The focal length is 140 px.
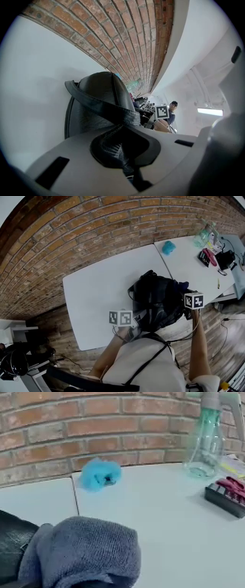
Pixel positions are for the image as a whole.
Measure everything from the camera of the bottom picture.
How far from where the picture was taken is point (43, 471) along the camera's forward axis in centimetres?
43.0

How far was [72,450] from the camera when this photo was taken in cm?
43.9

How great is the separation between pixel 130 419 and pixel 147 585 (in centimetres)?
45.7

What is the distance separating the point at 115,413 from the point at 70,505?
321mm

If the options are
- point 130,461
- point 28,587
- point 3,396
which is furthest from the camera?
point 130,461

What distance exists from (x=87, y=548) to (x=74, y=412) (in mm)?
424

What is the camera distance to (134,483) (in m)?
0.44

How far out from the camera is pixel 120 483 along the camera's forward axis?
428 mm

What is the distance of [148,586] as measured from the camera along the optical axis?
0.651ft

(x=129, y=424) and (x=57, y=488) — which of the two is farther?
(x=129, y=424)

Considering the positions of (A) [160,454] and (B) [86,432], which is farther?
(A) [160,454]

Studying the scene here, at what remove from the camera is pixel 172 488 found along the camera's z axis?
0.44 meters

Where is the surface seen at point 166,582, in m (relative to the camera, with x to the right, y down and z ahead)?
(0.078, 0.138, 0.208)

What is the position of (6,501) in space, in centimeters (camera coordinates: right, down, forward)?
(-33.8, 2.9, 32.2)

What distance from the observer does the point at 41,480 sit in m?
0.44

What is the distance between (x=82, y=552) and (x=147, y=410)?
0.51 m

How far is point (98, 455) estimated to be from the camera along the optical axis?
486 millimetres
